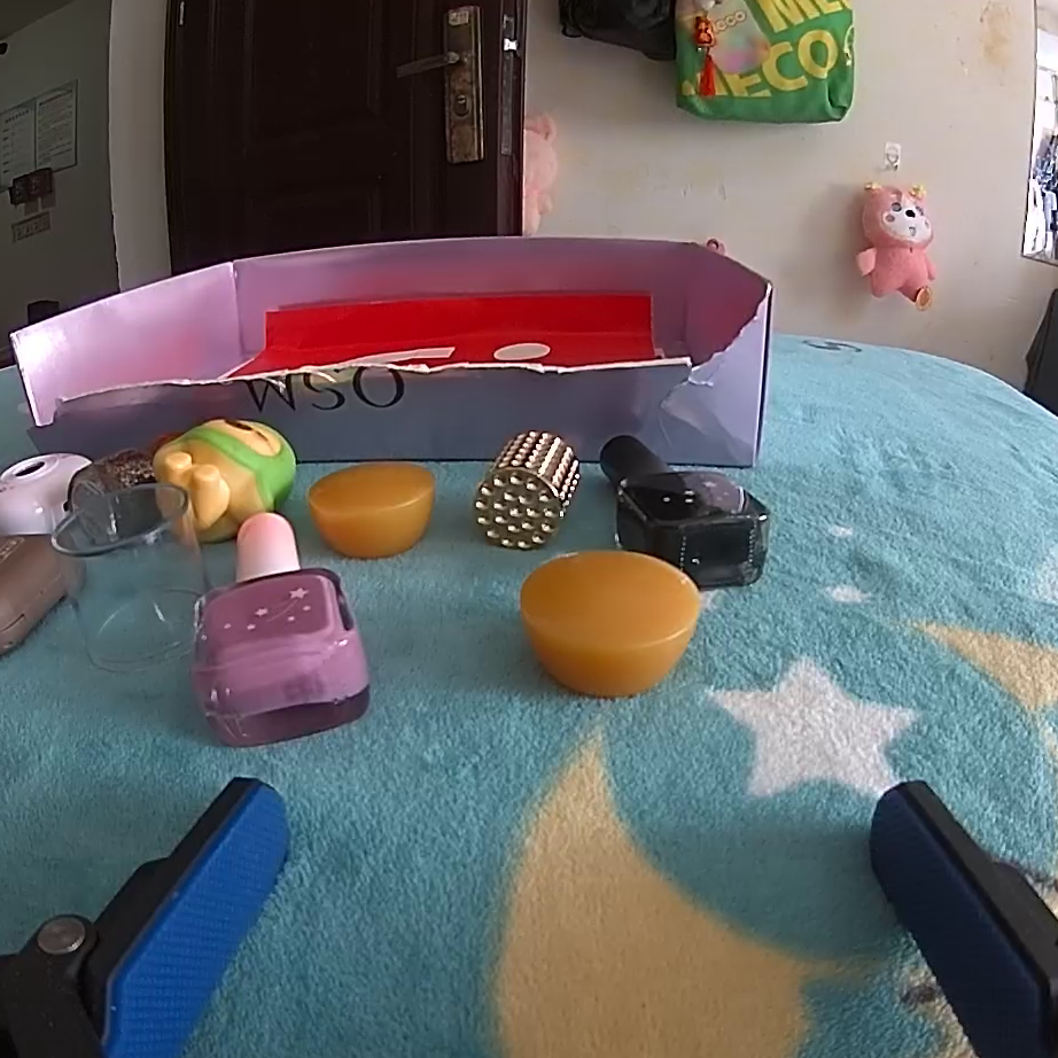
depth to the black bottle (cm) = 16.5
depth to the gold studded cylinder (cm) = 18.4
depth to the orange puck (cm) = 13.4
